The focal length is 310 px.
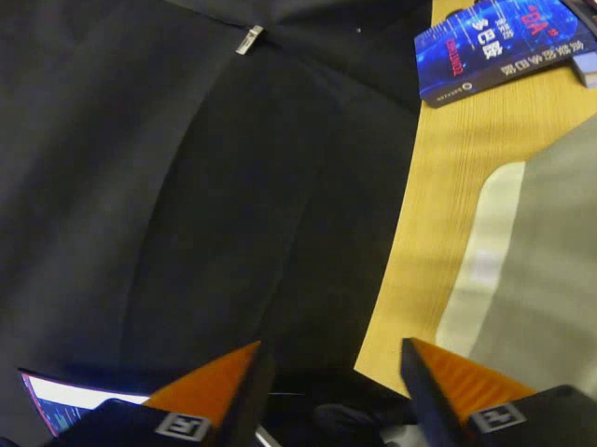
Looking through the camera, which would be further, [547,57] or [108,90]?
[108,90]

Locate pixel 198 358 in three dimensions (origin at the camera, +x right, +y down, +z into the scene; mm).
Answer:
(-255, 373, 653)

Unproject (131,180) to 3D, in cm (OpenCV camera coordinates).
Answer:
(-35.3, -10.3, 57.2)

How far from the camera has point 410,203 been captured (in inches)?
16.34

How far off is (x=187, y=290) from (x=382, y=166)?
0.620 m

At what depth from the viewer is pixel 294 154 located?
704 millimetres

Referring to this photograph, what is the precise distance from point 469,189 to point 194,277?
57.2 centimetres

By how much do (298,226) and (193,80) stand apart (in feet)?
1.543

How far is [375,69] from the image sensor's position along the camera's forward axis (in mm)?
701

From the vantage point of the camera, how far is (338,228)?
77.1cm

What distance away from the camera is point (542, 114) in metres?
0.249

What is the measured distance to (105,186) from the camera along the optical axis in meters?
0.546

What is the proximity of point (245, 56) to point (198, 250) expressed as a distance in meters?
0.533

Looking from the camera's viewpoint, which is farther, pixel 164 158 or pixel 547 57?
pixel 164 158

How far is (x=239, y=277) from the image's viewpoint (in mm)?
687

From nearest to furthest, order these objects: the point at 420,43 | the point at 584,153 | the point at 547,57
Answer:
the point at 584,153 → the point at 547,57 → the point at 420,43

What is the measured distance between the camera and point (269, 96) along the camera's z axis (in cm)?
66.3

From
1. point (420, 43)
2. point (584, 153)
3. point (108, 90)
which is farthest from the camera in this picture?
point (108, 90)

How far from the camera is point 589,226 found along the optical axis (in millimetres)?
157

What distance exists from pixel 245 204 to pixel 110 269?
0.349 metres

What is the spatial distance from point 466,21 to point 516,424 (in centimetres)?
51.6

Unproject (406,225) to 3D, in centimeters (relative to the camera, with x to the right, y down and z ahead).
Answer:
(15.2, 0.4, 41.4)

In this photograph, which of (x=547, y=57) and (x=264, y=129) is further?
(x=264, y=129)
